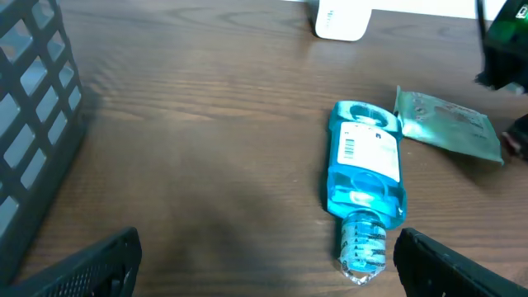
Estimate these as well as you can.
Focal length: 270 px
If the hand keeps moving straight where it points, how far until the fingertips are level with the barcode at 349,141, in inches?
The along-axis distance from the fingertips to the barcode at 349,141 works out to 6.2 in.

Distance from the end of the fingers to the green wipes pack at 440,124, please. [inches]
The gap between the jaw tips and the green wipes pack at 440,124 is about 11.5 in.

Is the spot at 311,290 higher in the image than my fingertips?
No.

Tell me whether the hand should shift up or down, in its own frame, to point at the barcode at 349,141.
In the gripper frame, pointing straight at the barcode at 349,141 requires the gripper to move down.

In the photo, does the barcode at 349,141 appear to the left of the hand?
no

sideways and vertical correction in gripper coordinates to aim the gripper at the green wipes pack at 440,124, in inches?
The alignment correction needed for the green wipes pack at 440,124 in the tool frame is 7.8 in to the right and 1.4 in down.

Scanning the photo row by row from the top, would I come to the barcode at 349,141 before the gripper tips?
Yes.

